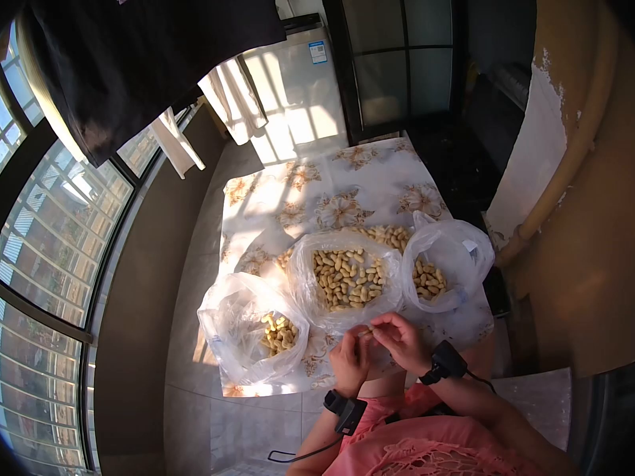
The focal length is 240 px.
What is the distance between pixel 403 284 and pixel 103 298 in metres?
1.18

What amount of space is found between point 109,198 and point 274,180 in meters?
1.51

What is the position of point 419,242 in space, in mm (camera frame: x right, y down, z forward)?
(188, 9, 420)

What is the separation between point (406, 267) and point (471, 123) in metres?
1.58

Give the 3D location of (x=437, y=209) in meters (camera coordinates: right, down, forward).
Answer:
(0.298, -0.070, 0.550)

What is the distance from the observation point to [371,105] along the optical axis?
1.17 meters

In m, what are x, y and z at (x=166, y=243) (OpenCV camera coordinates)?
(-0.802, 0.035, 1.117)

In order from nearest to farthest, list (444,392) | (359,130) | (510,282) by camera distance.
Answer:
(444,392)
(510,282)
(359,130)

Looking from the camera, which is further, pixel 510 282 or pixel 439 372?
pixel 510 282

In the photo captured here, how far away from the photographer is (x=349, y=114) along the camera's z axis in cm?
119.0

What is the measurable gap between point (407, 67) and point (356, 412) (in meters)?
1.46

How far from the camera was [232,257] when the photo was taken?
0.60 meters

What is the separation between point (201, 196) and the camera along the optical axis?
151.6cm

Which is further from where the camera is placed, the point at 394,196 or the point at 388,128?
the point at 388,128

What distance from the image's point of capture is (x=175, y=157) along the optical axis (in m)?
0.90

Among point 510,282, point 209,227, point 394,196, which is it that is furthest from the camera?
point 209,227

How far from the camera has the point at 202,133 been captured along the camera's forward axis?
1527 mm

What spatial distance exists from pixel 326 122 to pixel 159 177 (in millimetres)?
983

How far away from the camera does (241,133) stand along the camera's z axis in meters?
1.04

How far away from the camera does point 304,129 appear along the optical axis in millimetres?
1192

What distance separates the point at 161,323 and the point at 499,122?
3.14 m

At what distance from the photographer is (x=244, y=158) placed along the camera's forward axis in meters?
1.64

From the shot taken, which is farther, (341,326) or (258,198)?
(258,198)
